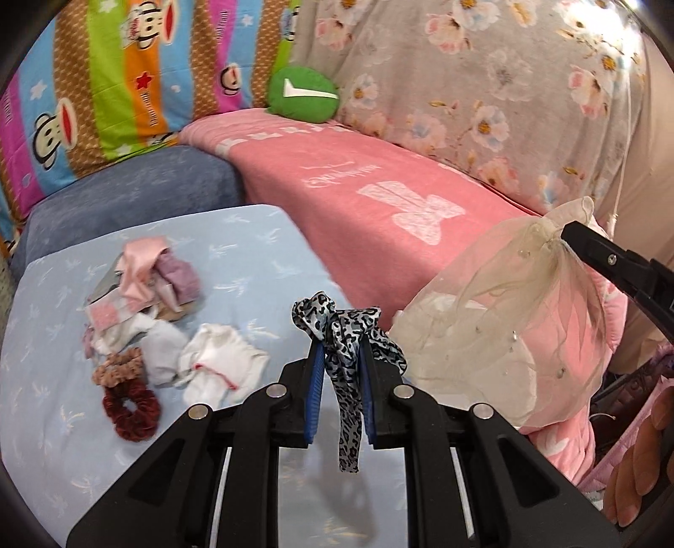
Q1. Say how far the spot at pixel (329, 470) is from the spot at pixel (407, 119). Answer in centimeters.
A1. 115.9

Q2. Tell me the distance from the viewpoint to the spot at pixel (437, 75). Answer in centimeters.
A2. 72.9

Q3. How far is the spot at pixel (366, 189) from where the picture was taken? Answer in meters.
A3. 0.577

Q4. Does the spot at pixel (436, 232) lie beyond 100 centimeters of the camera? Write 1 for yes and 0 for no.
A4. 0

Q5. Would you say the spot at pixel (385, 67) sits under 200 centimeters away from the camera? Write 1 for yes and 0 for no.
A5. 1

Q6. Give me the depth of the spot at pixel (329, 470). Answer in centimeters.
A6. 20.7

